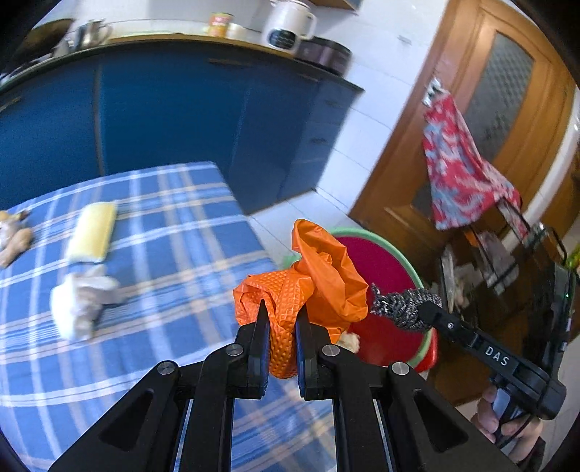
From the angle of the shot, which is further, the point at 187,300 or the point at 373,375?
the point at 187,300

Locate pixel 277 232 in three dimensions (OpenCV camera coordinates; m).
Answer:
(-0.038, -0.079, 1.129)

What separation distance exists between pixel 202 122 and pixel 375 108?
0.963 metres

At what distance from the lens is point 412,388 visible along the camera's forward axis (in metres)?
0.051

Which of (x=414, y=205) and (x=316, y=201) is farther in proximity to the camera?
(x=316, y=201)

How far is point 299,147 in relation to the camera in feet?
3.396

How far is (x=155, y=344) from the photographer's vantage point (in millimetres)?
156

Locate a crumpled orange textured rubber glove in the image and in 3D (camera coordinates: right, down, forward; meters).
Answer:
(308, 280), at (0.012, 0.016, 0.114)

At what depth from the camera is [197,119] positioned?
54.5cm

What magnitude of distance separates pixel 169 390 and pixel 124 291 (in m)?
0.175

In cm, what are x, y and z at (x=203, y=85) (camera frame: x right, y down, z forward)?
(-22.7, -45.3, 47.0)

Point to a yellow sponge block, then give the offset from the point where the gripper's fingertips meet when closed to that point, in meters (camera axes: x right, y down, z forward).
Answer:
[94, 232], offset (-0.215, -0.052, 0.054)

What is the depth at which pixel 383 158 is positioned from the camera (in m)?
1.086

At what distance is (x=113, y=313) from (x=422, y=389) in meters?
0.231

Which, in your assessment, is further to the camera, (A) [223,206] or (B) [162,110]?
(B) [162,110]

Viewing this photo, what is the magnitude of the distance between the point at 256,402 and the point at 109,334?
142 mm

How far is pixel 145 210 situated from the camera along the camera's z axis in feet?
0.831

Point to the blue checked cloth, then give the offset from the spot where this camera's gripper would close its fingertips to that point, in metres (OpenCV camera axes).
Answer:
[163,225], offset (-0.149, -0.063, 0.115)

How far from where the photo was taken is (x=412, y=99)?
2.700 feet

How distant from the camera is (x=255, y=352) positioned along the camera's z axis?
7.3 cm
